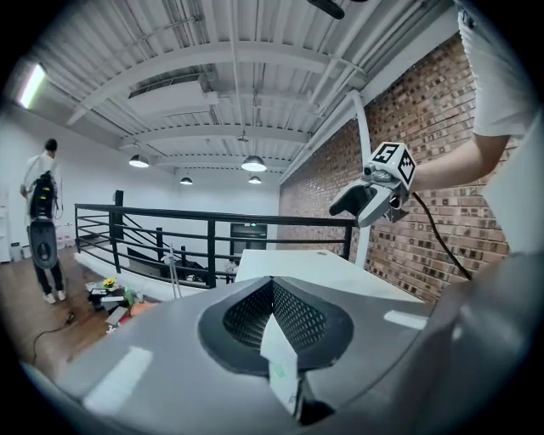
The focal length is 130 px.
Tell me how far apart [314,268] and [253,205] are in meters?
5.050

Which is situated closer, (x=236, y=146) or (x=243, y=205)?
(x=236, y=146)

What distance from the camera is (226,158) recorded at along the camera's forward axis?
14.374 ft

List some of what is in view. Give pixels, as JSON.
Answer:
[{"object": "black backpack", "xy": [42, 204]}]

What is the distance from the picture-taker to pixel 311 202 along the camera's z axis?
2.714 meters

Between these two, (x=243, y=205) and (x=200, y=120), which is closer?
(x=200, y=120)

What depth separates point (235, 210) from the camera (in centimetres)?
535.6

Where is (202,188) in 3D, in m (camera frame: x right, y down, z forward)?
(-3.006, -1.152, 5.130)

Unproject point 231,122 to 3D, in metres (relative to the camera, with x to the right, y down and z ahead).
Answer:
(-0.918, -2.103, 2.493)

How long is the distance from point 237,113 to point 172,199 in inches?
192.40

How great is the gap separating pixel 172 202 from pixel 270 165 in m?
4.651

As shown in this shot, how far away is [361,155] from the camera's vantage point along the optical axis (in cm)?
127.7

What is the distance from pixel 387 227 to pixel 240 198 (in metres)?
5.115

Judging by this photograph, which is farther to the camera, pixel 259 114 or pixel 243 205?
pixel 243 205

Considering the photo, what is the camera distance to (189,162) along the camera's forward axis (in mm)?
4191

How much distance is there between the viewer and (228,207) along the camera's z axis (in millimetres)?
5309

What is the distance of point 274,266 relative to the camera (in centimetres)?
59.8

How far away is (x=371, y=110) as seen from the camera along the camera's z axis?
3.298ft
